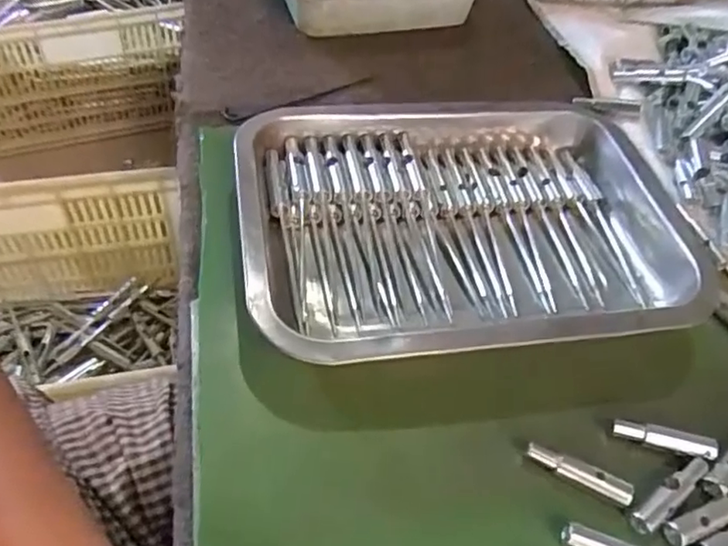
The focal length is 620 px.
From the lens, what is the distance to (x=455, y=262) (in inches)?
15.14

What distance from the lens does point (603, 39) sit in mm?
542

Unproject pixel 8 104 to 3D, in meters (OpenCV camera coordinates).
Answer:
(-0.601, -0.285, 1.029)

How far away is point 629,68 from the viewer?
50.6 cm

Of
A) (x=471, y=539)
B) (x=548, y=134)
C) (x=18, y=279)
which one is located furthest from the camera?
(x=18, y=279)

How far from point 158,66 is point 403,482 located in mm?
1004

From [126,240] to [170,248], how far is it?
6.5 cm

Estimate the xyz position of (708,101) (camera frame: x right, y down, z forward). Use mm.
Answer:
(262, -131, 476)

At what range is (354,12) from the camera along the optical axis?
0.498 meters

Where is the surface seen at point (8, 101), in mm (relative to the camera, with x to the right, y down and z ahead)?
(-599, -288, 1026)

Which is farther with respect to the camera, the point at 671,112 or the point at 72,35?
the point at 72,35

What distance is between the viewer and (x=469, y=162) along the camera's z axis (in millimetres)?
422

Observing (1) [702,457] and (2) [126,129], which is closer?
(1) [702,457]

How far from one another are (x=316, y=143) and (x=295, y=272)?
0.313 ft

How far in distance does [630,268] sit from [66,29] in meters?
0.972

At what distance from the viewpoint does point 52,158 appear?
3.772ft

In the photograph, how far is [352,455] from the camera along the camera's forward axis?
0.985 ft

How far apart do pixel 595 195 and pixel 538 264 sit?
0.222ft

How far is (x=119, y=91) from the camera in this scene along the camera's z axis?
1.108m

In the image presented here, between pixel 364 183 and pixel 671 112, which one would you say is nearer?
pixel 364 183

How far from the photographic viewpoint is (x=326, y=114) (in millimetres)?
399

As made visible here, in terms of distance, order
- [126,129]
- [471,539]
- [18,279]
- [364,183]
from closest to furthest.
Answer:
[471,539] < [364,183] < [18,279] < [126,129]

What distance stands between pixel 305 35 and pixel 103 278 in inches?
22.47
